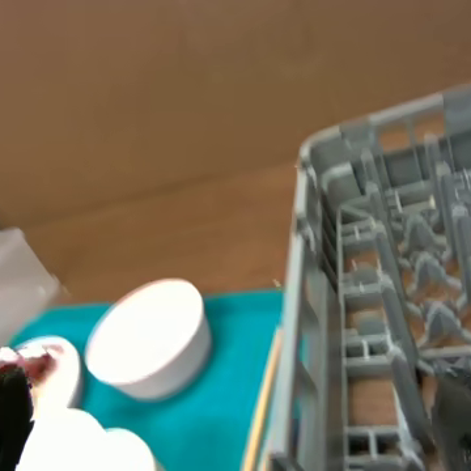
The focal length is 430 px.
Question: Is the horizontal gap from the grey rack at pixel (401, 204) to the left edge bigger than half the image width?
[A] no [B] yes
Answer: B

Question: A person stands in front of the camera, facing it. Which of their hands, right or left, is farther from the grey rack at pixel (401, 204)?
[A] left [B] right
Answer: B

